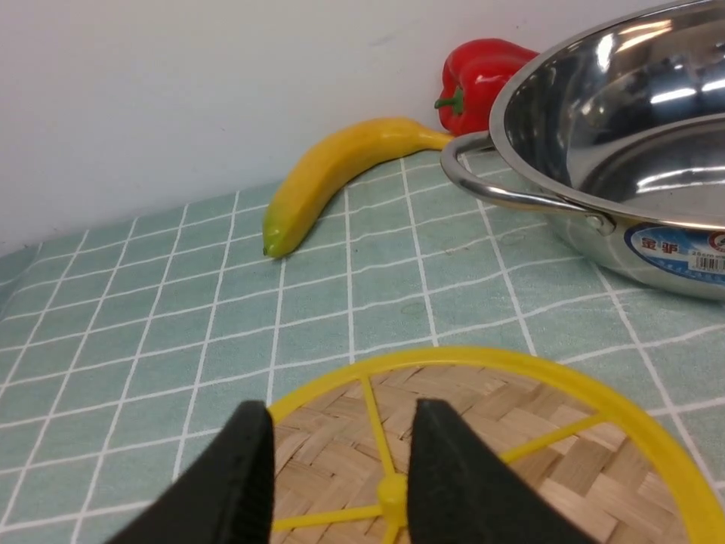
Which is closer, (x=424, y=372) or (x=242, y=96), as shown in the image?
(x=424, y=372)

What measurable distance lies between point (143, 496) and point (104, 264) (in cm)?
25.1

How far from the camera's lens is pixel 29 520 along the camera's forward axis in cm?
33.4

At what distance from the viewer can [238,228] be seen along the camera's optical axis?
1.707 feet

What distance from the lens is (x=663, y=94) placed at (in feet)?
1.48

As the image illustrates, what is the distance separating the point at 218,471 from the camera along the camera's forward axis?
0.09m

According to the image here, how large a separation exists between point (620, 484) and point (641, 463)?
1.3 centimetres

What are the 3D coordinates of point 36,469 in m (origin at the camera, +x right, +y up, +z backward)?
(-0.177, -0.108, -0.364)

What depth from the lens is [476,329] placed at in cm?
36.3

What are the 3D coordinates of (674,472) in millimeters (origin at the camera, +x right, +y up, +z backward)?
(112, -72, -253)

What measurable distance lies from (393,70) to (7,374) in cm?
35.6

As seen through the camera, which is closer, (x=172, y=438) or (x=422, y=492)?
(x=422, y=492)

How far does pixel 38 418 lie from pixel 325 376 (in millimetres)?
183

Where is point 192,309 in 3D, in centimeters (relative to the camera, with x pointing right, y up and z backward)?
(-11.3, -2.5, -44.8)

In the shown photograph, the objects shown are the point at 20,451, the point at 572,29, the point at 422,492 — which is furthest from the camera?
the point at 572,29

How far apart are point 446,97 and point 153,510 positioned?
475 mm

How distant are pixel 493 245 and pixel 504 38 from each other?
20.0cm

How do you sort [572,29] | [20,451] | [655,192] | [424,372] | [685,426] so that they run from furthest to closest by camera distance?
1. [572,29]
2. [655,192]
3. [20,451]
4. [424,372]
5. [685,426]

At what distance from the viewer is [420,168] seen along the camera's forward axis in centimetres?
52.1

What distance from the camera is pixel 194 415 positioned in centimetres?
36.5

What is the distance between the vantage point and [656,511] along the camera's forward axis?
24.3 centimetres

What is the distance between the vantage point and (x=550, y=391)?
0.981 feet

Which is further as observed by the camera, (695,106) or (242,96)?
(242,96)
